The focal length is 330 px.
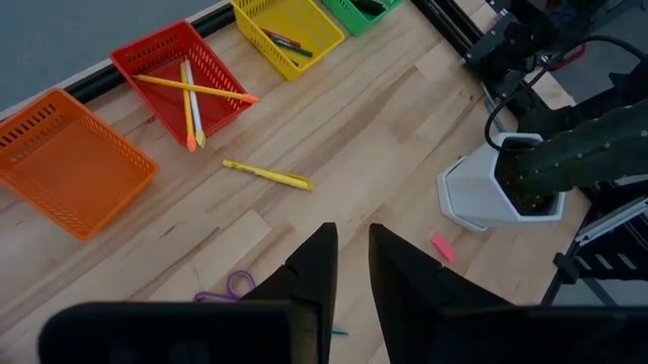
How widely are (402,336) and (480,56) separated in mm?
728

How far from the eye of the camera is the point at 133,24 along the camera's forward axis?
132.2 centimetres

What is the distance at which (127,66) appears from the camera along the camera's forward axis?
0.428 m

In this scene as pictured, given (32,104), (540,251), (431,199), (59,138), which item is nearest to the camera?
(32,104)

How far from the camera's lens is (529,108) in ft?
2.211

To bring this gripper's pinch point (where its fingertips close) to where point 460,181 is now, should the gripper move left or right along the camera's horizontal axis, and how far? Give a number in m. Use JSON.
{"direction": "right", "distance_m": 0.202}

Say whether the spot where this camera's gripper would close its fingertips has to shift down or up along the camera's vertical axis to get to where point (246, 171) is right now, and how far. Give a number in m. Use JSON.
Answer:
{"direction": "up", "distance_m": 0.039}

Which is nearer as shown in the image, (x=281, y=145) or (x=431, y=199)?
(x=281, y=145)

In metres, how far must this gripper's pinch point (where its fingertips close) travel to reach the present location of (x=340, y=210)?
0.403

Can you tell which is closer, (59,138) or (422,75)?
(59,138)

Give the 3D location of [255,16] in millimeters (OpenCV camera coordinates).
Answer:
(-118, -281, 544)

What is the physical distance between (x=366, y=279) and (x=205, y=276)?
9.10 inches

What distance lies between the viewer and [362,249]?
508 millimetres

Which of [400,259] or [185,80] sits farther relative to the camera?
[185,80]

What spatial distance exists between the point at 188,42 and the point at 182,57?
28 mm

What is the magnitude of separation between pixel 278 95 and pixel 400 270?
19.32 inches

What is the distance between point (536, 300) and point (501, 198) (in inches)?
11.10

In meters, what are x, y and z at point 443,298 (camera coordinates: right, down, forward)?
(0.022, 0.021, 0.060)

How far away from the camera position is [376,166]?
21.73 inches

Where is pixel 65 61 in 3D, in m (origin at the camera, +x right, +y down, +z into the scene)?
(-0.970, -0.460, 1.204)

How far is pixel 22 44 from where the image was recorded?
3.848ft

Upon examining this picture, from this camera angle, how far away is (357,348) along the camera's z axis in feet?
1.536

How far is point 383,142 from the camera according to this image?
569 mm

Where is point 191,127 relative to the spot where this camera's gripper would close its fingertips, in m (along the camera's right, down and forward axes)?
(-0.178, -0.090, 0.299)

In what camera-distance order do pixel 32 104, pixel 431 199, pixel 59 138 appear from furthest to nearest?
pixel 431 199 → pixel 59 138 → pixel 32 104

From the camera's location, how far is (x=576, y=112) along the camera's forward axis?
1.678ft

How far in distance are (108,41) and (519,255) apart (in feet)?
5.088
